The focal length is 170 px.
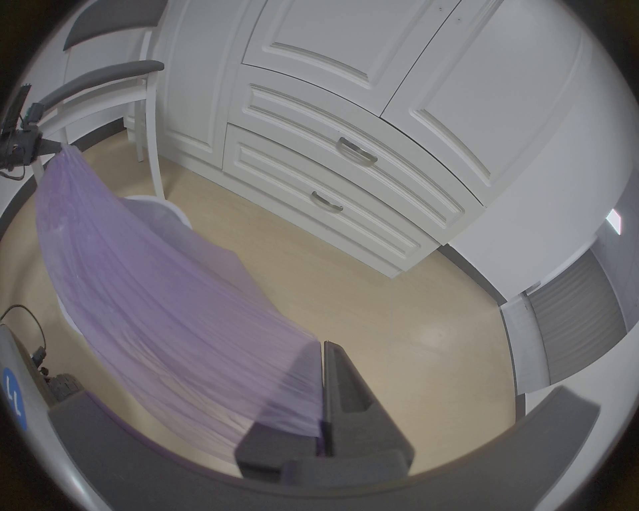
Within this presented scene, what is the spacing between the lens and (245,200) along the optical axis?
625mm

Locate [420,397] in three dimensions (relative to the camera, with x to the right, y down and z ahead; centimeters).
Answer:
(34.8, 49.2, 43.9)

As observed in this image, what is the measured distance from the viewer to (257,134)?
427 millimetres

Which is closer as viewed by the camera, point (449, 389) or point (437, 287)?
point (449, 389)

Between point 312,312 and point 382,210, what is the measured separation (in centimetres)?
36.8

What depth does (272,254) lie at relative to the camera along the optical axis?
54.0cm

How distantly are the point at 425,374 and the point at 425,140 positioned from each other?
75.2cm

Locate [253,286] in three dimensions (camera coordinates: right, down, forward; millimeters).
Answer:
(-177, 84, 442)

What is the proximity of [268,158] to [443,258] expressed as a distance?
4.196 ft

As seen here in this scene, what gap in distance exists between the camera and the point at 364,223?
0.546 metres

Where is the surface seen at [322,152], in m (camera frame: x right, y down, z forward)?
(0.009, -0.276, 0.423)

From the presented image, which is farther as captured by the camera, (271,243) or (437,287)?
(437,287)

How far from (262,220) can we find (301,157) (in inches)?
10.41

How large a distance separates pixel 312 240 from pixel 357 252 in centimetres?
17.9

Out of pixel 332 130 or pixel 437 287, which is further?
pixel 437 287

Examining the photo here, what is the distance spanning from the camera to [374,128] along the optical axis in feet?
1.134

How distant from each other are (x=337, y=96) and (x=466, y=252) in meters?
1.382

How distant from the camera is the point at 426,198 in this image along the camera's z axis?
0.422 meters

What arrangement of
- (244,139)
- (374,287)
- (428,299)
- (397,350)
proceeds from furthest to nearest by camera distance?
(428,299) > (374,287) > (397,350) > (244,139)

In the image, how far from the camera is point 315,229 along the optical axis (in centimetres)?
64.0

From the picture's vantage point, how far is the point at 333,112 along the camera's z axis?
13.49 inches

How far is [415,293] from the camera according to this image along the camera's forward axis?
2.397 feet

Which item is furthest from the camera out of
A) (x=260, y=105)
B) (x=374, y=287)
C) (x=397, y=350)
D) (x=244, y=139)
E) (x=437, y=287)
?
(x=437, y=287)
